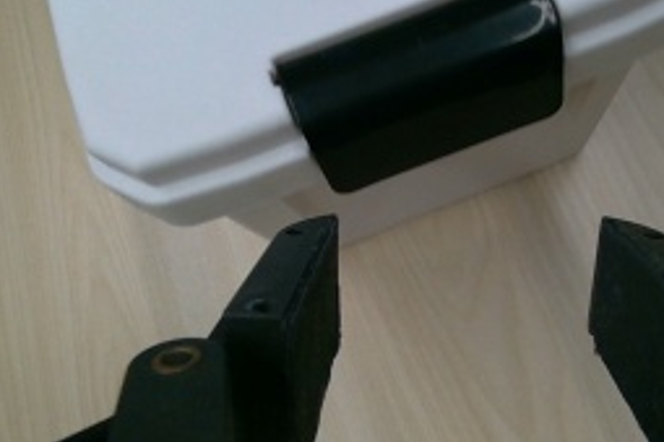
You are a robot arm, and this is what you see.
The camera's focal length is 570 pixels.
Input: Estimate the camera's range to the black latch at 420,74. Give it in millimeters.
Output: 135 mm
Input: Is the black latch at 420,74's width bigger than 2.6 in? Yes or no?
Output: no
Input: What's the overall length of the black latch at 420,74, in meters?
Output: 0.067 m
